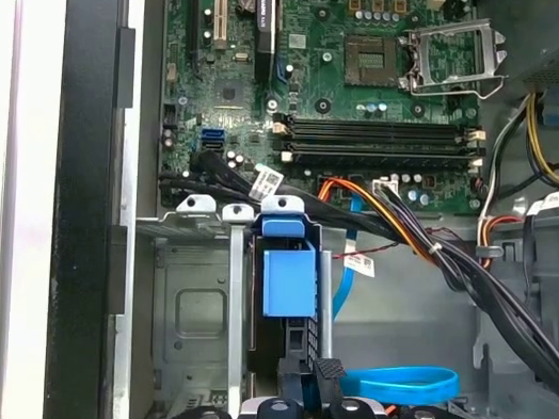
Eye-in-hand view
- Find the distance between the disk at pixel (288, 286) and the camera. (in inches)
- It's roughly 6.6 in from the lens.
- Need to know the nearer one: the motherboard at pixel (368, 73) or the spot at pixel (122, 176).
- Closer: the spot at pixel (122, 176)
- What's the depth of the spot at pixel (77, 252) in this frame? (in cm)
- The spot at pixel (77, 252) sits about 14.6 cm away.
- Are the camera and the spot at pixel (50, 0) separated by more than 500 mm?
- no
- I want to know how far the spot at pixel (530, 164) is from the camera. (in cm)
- That's 30.9 cm.
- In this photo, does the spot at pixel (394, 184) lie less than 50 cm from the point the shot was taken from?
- yes
